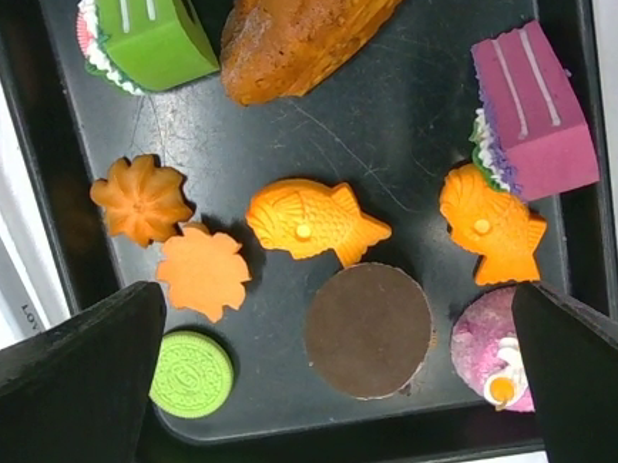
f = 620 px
Operator: Which side of the orange fish cookie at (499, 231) do I nudge, left or right, so it ends up closer to the middle of the image?
Robot: Right
Operator: If a robot used the green disc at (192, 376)'s position as its estimate of where the brown cake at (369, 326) is, which way would that estimate be off in the image, right or left?
Robot: Left
Operator: Which way do you tap the green disc, left or right in this view, to open the gap between it and the brown cake?
Robot: Left
